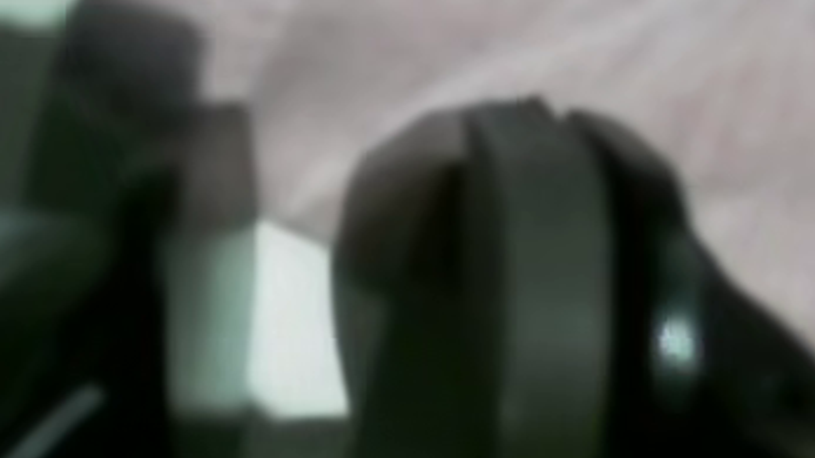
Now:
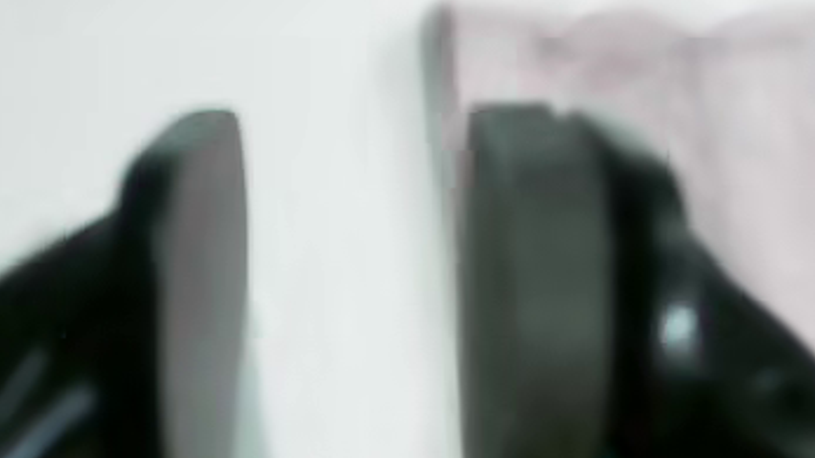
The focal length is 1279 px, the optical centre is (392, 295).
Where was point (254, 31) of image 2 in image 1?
out of view
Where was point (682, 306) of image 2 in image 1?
on the gripper
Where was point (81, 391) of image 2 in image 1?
on the gripper
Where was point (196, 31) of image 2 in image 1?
out of view
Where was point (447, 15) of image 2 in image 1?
out of view
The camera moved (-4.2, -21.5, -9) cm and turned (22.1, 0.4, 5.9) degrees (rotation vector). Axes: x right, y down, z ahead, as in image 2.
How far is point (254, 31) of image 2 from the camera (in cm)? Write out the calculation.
Match in image 1: out of view, so can't triangulate
Depth by eye ≈ 27.0 cm
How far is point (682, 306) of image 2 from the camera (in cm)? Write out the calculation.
Match in image 1: it moves with the camera, so can't triangulate
Depth by eye ≈ 8.8 cm
